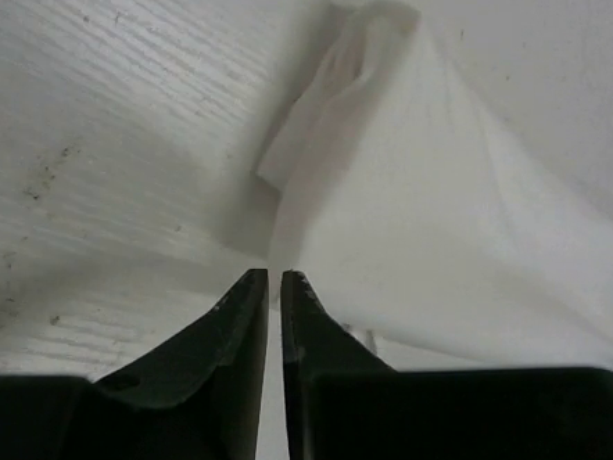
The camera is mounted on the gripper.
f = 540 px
Q: Compare the depth of the spot at (257,239) and the spot at (499,355); which is closer to the camera?
A: The spot at (257,239)
Q: Which is the closer of the two, the spot at (56,337) or the spot at (368,366)?
A: The spot at (368,366)
Q: hey which is further back, the spot at (534,76) or the spot at (401,54)
A: The spot at (534,76)
